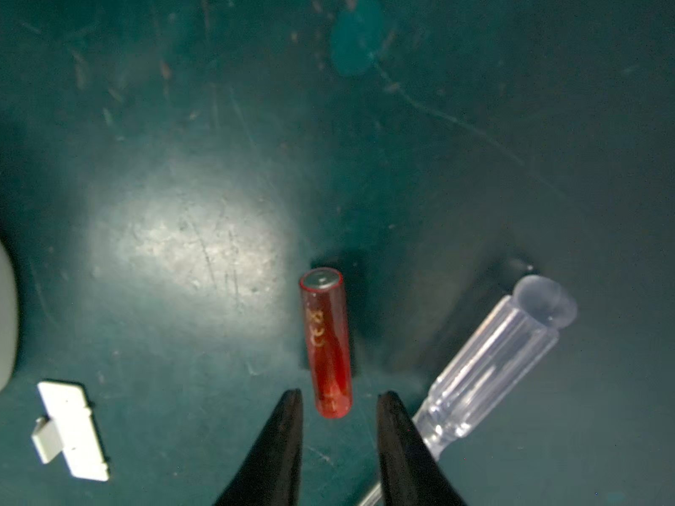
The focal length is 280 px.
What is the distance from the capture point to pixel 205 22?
0.070m

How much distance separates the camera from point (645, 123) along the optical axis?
78mm

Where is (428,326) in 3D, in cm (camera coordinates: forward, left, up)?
(10.2, -3.2, -2.4)

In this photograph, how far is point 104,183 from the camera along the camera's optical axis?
3.36 inches

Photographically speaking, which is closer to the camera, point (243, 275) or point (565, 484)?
point (243, 275)

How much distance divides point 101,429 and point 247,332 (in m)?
0.089

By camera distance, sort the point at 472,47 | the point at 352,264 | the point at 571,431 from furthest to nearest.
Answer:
the point at 571,431, the point at 352,264, the point at 472,47

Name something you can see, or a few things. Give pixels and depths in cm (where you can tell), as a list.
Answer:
- clear-handled screwdriver (494, 368)
- red battery (325, 341): 9.0 cm

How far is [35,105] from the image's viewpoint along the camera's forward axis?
0.252ft

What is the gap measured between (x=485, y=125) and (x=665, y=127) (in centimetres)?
4.8

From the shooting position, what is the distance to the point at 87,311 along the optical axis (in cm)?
10.3

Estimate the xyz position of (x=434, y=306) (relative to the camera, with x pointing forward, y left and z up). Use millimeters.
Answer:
(100, -34, -17)

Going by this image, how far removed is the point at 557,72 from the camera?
0.240 feet

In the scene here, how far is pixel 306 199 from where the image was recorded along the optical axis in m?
0.087

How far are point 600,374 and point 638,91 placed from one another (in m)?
0.094

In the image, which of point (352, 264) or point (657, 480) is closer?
point (352, 264)

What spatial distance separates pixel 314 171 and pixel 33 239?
0.096 metres

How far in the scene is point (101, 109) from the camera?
7.8 centimetres
